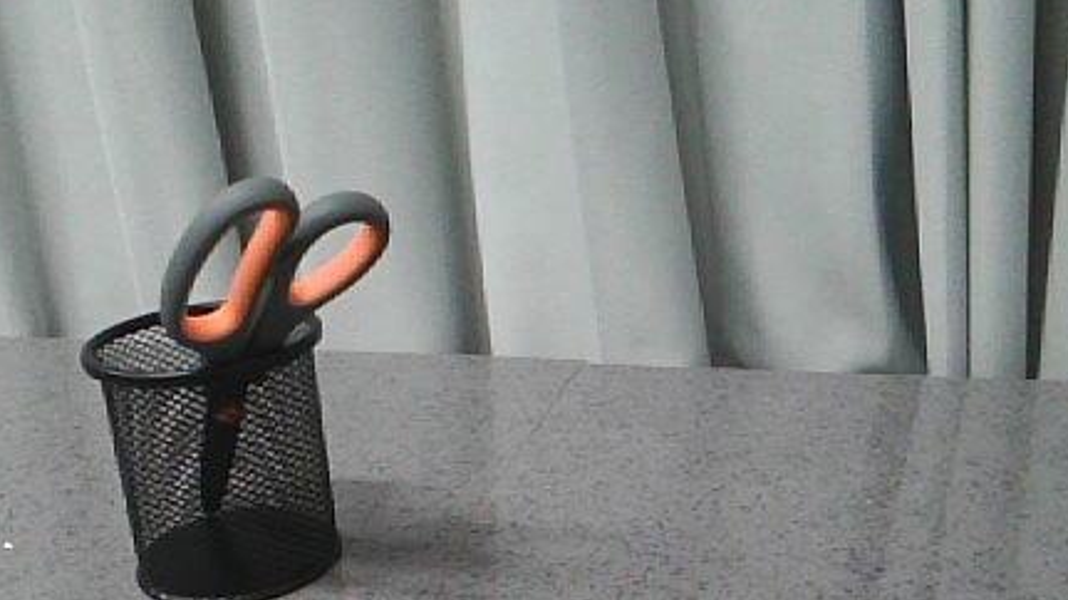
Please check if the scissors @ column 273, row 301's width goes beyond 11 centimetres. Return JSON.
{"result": false}
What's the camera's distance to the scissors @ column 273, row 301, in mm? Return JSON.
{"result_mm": 416}
